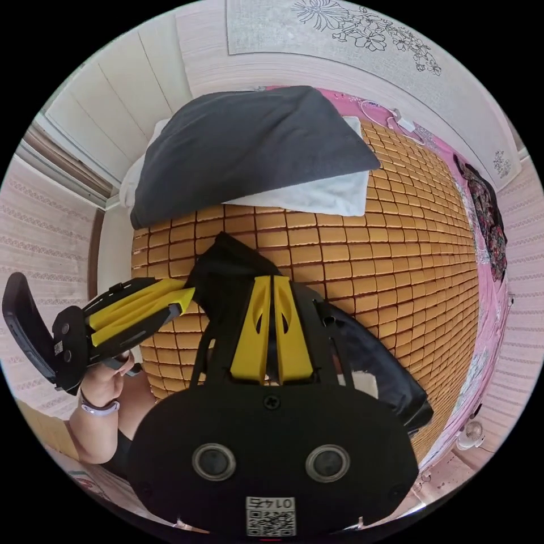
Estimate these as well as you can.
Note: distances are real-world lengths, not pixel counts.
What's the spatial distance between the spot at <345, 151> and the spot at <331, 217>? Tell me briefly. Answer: Looks like 10.3 cm.
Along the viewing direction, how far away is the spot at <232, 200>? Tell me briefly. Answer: 18.4 cm from the camera.
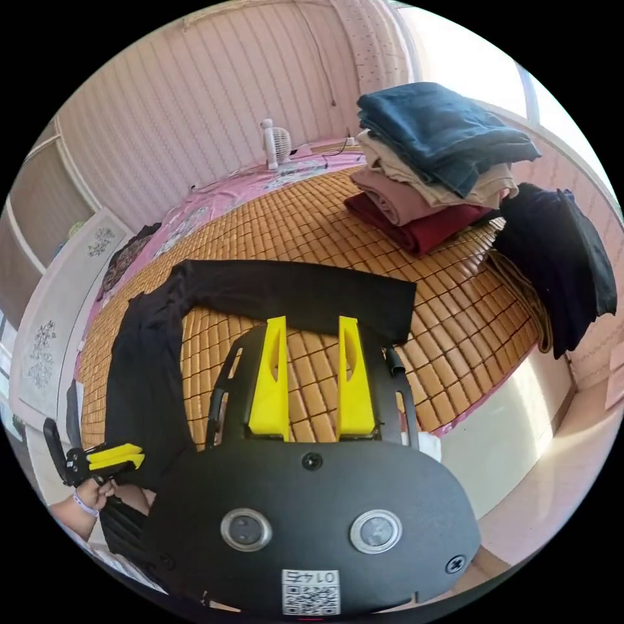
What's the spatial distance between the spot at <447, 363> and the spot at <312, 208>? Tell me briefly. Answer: Looks like 50.5 cm.
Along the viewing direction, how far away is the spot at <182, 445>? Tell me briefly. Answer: 22.0 cm from the camera.
